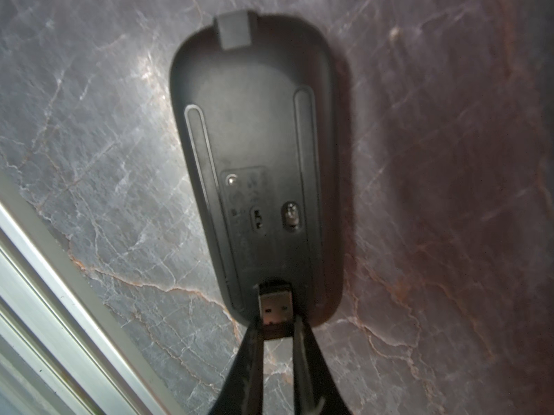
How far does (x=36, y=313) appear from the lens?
0.132 metres

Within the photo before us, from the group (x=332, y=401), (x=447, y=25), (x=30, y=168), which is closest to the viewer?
(x=332, y=401)

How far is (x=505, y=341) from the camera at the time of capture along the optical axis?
0.125 meters

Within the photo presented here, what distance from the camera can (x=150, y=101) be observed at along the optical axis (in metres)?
0.094

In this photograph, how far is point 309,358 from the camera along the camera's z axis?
2.86 inches

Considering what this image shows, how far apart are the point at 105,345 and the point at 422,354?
182mm

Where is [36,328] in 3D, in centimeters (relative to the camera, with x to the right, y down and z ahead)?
(-13.9, 6.5, 13.5)

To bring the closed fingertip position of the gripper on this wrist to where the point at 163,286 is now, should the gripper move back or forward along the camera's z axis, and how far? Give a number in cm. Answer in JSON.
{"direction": "forward", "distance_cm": 2.6}

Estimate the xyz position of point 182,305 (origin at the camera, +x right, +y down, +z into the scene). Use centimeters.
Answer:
(-5.1, 4.9, 12.6)

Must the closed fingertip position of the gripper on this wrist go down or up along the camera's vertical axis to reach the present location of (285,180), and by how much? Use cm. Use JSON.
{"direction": "up", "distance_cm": 5.7}

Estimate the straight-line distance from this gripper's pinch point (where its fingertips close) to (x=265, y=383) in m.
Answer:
0.031

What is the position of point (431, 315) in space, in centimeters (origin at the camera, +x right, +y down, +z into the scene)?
(8.0, 5.2, 12.2)

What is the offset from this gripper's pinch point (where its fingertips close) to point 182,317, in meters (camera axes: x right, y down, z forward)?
(-0.052, 0.008, 0.032)

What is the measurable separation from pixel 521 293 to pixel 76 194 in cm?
21.9

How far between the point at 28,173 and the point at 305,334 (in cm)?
13.8

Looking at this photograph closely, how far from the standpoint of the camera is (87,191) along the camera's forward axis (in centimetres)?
10.7

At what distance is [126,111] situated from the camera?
0.313ft

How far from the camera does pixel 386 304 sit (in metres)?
0.121

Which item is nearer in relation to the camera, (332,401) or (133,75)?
(332,401)

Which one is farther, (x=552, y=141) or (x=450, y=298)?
(x=450, y=298)

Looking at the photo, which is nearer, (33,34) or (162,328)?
(33,34)

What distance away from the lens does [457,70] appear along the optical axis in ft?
0.283

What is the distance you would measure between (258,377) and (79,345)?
135 mm

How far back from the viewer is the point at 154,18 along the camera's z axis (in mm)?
84

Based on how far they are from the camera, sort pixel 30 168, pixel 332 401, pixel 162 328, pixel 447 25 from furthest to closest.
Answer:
pixel 162 328 > pixel 30 168 > pixel 447 25 > pixel 332 401

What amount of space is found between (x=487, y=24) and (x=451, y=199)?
61mm

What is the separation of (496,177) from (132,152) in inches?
6.14
